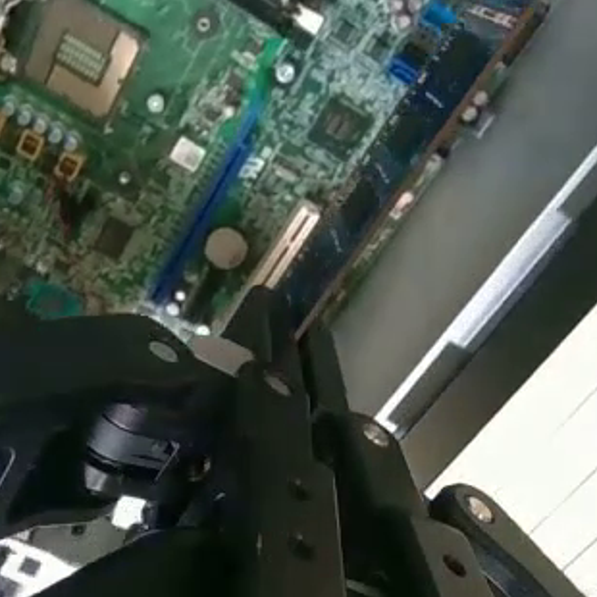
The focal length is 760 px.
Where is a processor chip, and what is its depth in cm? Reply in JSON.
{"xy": [83, 52], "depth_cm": 32.1}
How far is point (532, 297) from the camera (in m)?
0.205
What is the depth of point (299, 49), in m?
0.306
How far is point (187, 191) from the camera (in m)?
0.353
